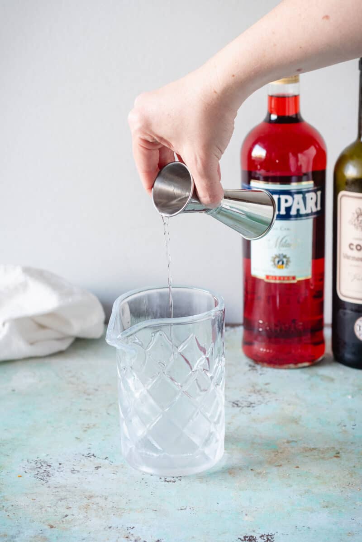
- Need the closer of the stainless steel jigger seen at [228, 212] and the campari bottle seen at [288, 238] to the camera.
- the stainless steel jigger
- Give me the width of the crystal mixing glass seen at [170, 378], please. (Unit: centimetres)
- 8.7 centimetres
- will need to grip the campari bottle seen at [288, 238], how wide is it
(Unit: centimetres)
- 7.8 centimetres
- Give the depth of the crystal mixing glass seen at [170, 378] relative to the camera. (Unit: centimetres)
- 83.2 centimetres
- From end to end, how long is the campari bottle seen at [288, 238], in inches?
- 11.3 inches
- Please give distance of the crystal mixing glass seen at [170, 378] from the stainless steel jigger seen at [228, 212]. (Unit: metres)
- 0.149 metres
